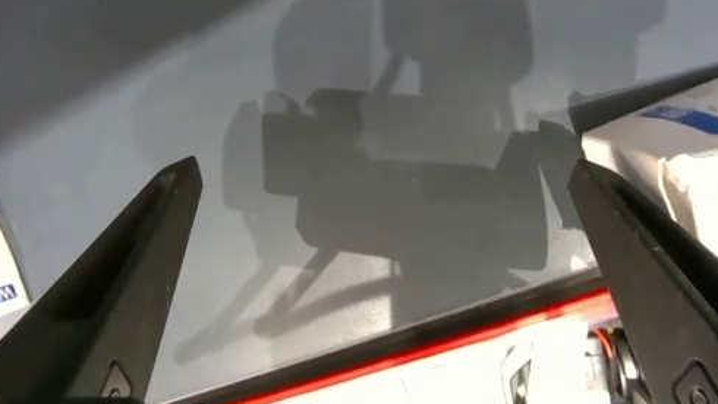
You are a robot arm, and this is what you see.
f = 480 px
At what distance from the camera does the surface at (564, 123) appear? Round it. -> 6 inches
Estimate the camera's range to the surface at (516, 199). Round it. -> 6 inches
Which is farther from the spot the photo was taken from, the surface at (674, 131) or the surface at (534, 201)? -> the surface at (534, 201)
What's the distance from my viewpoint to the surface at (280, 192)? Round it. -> 7 inches
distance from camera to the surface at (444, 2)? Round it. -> 6 inches
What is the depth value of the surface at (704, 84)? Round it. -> 6 inches
